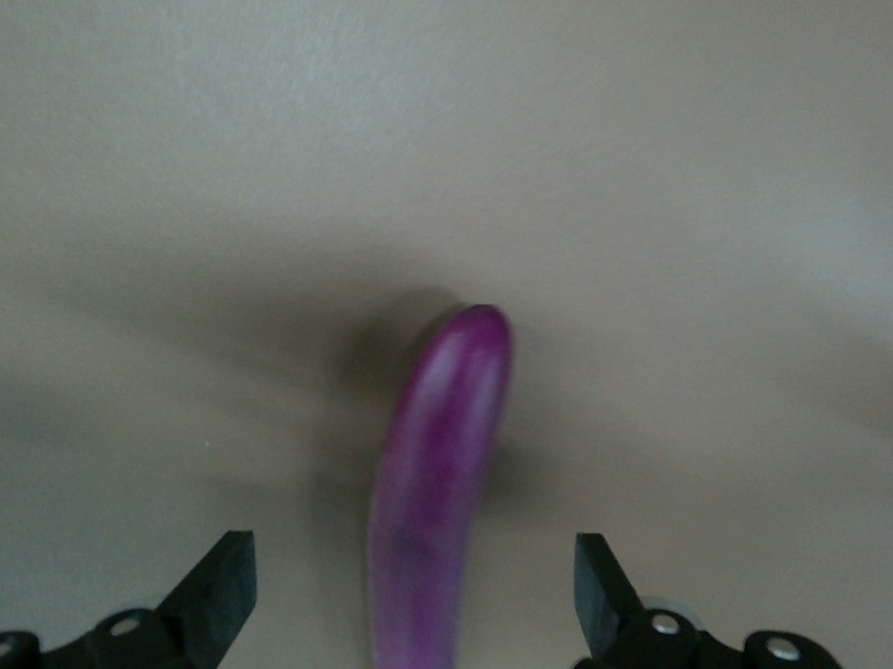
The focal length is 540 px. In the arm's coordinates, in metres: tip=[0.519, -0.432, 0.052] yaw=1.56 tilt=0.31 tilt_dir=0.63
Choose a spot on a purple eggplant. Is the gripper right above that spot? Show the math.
Purple eggplant: at (441, 435)
Spot straight below the gripper: (406, 493)
Error right in the image ≈ 0.013 m
Error up in the image ≈ 0.022 m
Image right, in the arm's axes = (cos(yaw), sin(yaw)) = (cos(1.56), sin(1.56)) = (0.011, 1.000)
Image up, in the arm's axes = (-sin(yaw), cos(yaw)) = (-1.000, 0.011)
Move = error right · image right + error up · image up = 0.013 · (0.011, 1.000) + 0.022 · (-1.000, 0.011) = (-0.022, 0.013) m
Target = tip + move = (0.519, -0.432) + (-0.022, 0.013) = (0.497, -0.419) m
Distance to move = √((-0.022)² + 0.013²) = 0.026 m
Lined up (within 0.02 m)? 0.026 ≥ 0.02, so no
